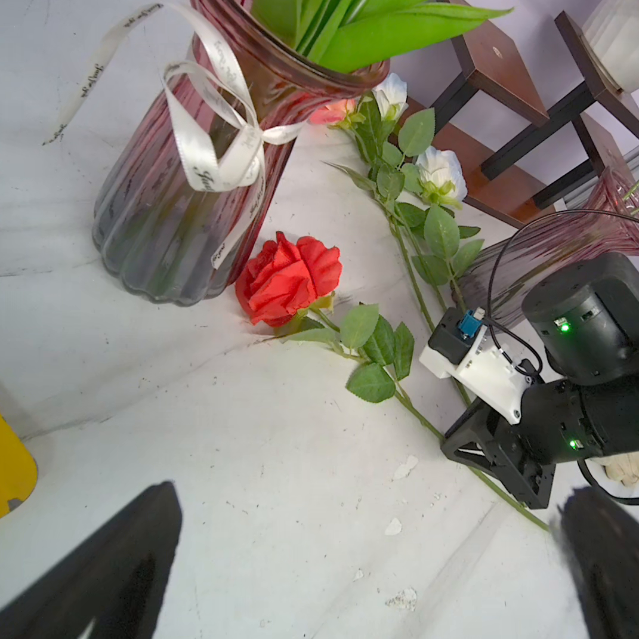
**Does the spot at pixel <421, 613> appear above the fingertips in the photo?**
no

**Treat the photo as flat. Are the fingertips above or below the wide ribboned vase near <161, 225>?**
below

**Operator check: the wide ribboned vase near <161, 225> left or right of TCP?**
left

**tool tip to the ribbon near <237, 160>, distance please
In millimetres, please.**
125 millimetres

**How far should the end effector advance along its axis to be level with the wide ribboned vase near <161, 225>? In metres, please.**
0.161 metres

